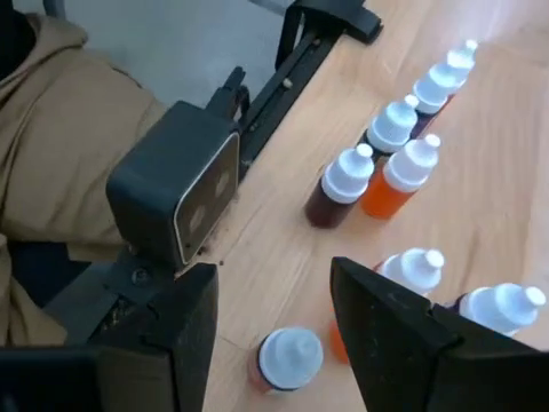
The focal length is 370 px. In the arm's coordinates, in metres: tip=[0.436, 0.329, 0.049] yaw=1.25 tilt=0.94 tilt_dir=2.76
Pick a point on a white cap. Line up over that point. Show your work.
White cap: at (289, 355)
Going straight down, the gripper lands at: (255, 317)
Gap right in the image ≈ 0.005 m
Gap up in the image ≈ -0.022 m
Image right, in the arm's axes = (cos(yaw), sin(yaw)) = (cos(1.25), sin(1.25)) = (0.315, 0.949)
Image up, in the arm's axes = (-sin(yaw), cos(yaw)) = (-0.949, 0.315)
Move = gap right × image right + gap up × image up = 0.005 × (0.315, 0.949) + (-0.022) × (-0.949, 0.315) = (0.022, -0.002) m
Goal = tip + move = (0.436, 0.329) + (0.022, -0.002) = (0.458, 0.327) m
Distance to move = √(0.022² + (-0.002)²) = 0.022 m
Already lined up (within 0.02 m)? 0.022 ≥ 0.02, so no
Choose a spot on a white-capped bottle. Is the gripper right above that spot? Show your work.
White-capped bottle: at (501, 307)
Going straight down, the gripper lands at: (255, 317)
Gap right in the image ≈ 0.077 m
Gap up in the image ≈ -0.005 m, ignoring height (the point only appears above the landing spot because of the viewpoint)
Image right, in the arm's axes = (cos(yaw), sin(yaw)) = (cos(1.25), sin(1.25)) = (0.315, 0.949)
Image up, in the arm's axes = (-sin(yaw), cos(yaw)) = (-0.949, 0.315)
Move = gap right × image right + gap up × image up = 0.077 × (0.315, 0.949) + (-0.005) × (-0.949, 0.315) = (0.029, 0.071) m
Goal = tip + move = (0.436, 0.329) + (0.029, 0.071) = (0.465, 0.400) m
Distance to move = √(0.029² + 0.071²) = 0.077 m
Lined up (within 0.02 m)? 0.077 ≥ 0.02, so no
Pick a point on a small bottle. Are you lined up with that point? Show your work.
Small bottle: at (341, 188)
Going straight down, the gripper lands at: (255, 317)
Gap right in the image ≈ 0.030 m
Gap up in the image ≈ 0.042 m
Image right, in the arm's axes = (cos(yaw), sin(yaw)) = (cos(1.25), sin(1.25)) = (0.315, 0.949)
Image up, in the arm's axes = (-sin(yaw), cos(yaw)) = (-0.949, 0.315)
Move = gap right × image right + gap up × image up = 0.030 × (0.315, 0.949) + 0.042 × (-0.949, 0.315) = (-0.030, 0.042) m
Goal = tip + move = (0.436, 0.329) + (-0.030, 0.042) = (0.406, 0.371) m
Distance to move = √((-0.030)² + 0.042²) = 0.052 m
Lined up (within 0.02 m)? 0.052 ≥ 0.02, so no
